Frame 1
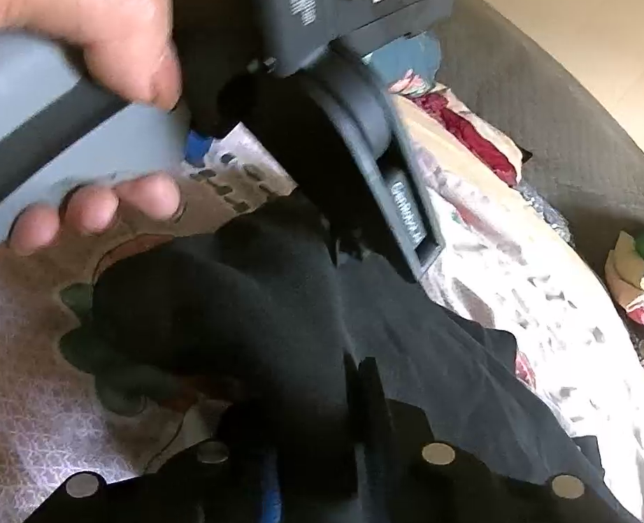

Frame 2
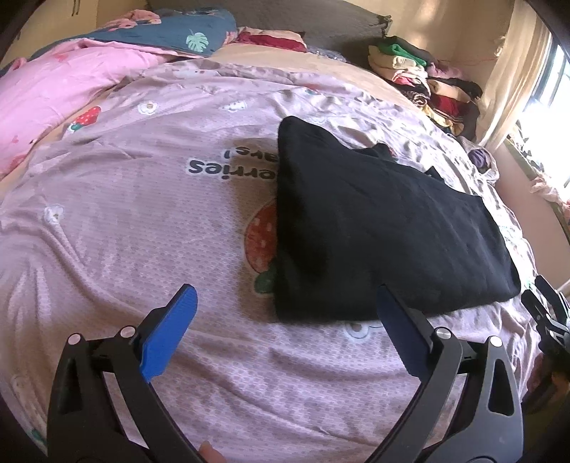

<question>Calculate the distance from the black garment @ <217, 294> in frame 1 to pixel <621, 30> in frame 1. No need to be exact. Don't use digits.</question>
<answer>Ninety-four inches</answer>
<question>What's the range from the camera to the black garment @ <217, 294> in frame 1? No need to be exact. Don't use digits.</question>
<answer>Five inches</answer>
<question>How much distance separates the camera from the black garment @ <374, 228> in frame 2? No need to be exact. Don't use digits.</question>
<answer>Seven inches</answer>
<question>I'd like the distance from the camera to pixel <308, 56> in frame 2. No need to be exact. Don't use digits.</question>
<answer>Forty-two inches</answer>
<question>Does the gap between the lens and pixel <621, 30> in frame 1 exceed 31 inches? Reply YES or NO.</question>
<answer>YES</answer>
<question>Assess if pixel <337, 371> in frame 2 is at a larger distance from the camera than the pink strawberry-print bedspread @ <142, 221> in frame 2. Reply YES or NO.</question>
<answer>NO</answer>
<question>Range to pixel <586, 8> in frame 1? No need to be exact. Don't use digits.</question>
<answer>Sixty-two inches</answer>
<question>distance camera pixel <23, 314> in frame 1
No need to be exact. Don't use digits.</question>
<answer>Four inches</answer>
